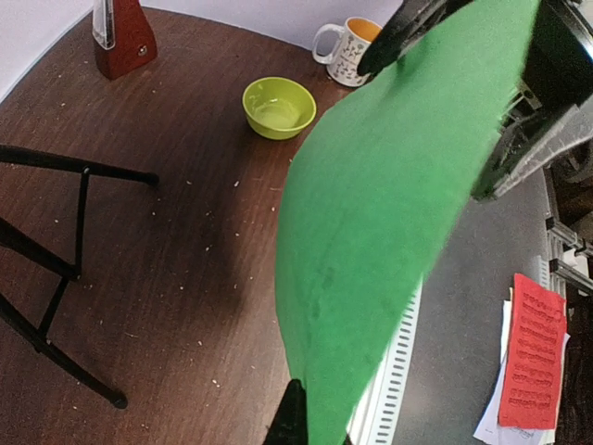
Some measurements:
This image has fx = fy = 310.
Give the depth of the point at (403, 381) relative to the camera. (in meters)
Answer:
I'd say 0.397 meters.
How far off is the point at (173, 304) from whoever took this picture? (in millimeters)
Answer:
The camera is 358 millimeters from the point at (173, 304).
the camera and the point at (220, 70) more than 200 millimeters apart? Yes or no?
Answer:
yes
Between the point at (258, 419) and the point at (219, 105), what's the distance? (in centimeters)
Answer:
Best guess: 47.2 centimeters.
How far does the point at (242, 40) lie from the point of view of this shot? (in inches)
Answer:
I'd say 21.6 inches.
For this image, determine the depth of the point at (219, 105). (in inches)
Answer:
Close to 18.8 inches.
